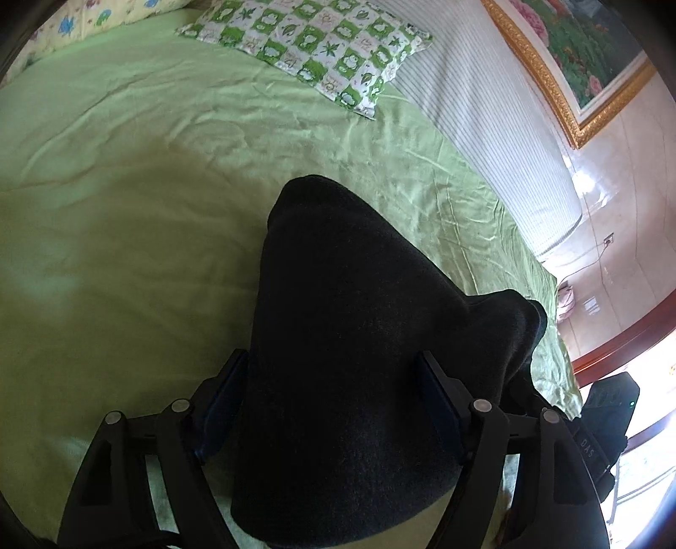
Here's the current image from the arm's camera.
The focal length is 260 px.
(1) Please compare the spot at (238, 298) and the spot at (190, 406) and say which is nearer to the camera. Tell me briefly.
Solution: Looks like the spot at (190, 406).
(2) Length of the straight line joining the spot at (456, 352) and the spot at (238, 298)? No need to be exact. Tell me briefly.
Solution: Somewhere around 11 cm.
(3) Compute the depth of the spot at (492, 330) in camera coordinates. No need to be exact. Tell me briefly.
Solution: Somewhere near 13 cm.
(4) Order the spot at (391, 196) and the spot at (516, 434) by distance to the camera: which is closest? Tell me briefly.
Solution: Looks like the spot at (516, 434).
(5) Quick one: depth of the spot at (456, 352)? No need to be exact. Tell me briefly.
Solution: I'd say 12 cm.
(6) Tell me the distance from the camera to the spot at (134, 151). No need to be exact. Tell me briefly.
Solution: The camera is 11 cm from the spot at (134, 151).
(7) How much distance lies between the spot at (516, 434) and the spot at (492, 330), point to point? No need to be exact. Tell me briefly.
Solution: roughly 8 cm
